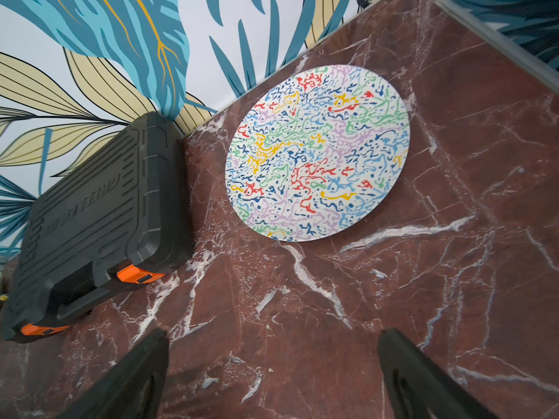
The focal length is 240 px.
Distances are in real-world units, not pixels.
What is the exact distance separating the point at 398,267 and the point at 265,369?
0.179 metres

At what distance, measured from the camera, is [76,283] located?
1.234 ft

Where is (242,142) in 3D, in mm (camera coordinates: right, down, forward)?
(-61, -102, 384)

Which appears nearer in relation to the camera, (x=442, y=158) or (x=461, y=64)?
(x=442, y=158)

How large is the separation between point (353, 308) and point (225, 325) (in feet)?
0.526

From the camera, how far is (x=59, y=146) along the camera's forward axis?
0.453 meters

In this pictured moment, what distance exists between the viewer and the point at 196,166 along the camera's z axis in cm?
42.9

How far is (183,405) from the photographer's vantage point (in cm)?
28.9

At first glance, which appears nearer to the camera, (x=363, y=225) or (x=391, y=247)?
(x=391, y=247)

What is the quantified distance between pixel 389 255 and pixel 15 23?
555mm

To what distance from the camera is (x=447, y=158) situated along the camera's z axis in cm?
26.2

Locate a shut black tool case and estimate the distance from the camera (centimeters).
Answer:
[98,224], 35.9 centimeters

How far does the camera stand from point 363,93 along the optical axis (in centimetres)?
32.5

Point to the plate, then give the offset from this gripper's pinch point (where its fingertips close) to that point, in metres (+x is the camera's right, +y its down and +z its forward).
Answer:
[316,152], offset (0.053, -0.123, 0.231)

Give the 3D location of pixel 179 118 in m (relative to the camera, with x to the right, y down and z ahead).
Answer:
(-0.209, -0.177, 0.480)

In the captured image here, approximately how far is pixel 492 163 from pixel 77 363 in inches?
25.14

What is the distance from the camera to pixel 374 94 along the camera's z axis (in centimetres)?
31.5

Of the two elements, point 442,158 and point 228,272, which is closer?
point 442,158

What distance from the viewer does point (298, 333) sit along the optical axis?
264mm
